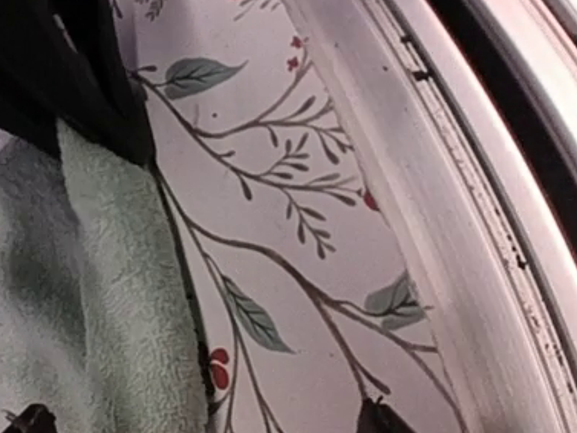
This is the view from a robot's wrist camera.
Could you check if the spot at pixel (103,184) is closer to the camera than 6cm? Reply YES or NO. NO
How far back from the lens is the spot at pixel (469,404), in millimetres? Close to 112mm.
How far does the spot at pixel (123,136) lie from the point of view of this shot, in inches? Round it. It's 6in away.
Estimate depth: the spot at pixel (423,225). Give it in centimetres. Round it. It's about 14cm away.
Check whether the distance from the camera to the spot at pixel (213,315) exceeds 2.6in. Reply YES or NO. YES
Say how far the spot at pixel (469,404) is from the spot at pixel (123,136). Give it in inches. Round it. roughly 5in
